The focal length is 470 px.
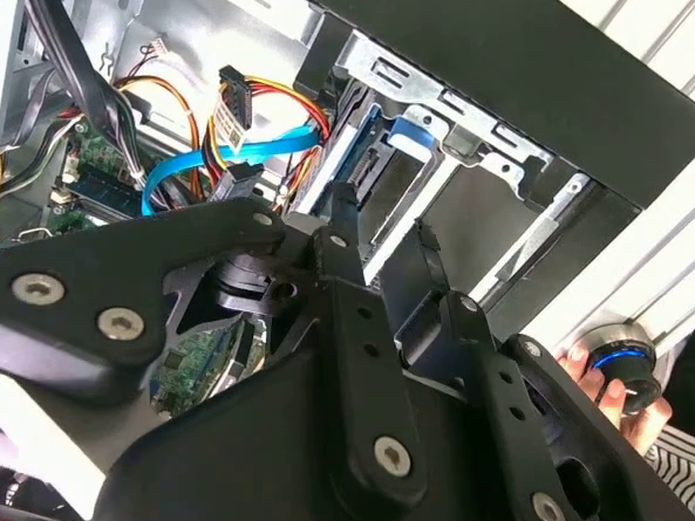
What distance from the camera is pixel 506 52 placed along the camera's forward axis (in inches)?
5.48

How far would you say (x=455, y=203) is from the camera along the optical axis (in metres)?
0.31

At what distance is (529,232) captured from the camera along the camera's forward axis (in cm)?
17.9

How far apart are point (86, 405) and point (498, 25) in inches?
5.51

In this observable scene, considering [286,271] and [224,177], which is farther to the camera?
[224,177]

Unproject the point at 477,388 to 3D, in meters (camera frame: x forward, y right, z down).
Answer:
(0.090, 0.025, 0.025)

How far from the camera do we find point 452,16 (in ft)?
0.44

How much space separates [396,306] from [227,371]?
0.24 metres

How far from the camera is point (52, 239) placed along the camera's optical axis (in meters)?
0.07

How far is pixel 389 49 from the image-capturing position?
144 mm

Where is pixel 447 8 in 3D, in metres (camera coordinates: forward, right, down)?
(0.133, 0.029, -0.073)

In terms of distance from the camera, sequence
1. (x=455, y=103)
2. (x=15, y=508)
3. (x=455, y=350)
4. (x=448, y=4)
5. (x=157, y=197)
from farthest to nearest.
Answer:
(x=15, y=508) > (x=157, y=197) > (x=455, y=103) > (x=448, y=4) > (x=455, y=350)

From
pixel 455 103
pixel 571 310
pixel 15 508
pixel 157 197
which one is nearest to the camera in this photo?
pixel 455 103

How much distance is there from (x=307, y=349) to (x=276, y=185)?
10.86 inches

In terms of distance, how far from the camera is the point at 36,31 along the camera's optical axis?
18.3 cm

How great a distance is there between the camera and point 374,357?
80 mm

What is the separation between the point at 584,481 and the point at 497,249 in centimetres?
14.5

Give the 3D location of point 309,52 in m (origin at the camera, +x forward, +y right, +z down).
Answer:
(0.145, -0.012, -0.066)

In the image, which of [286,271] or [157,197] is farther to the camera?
[157,197]

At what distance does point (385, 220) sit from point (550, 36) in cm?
8.8

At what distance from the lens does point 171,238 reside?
88 mm

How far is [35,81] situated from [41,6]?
0.253 feet
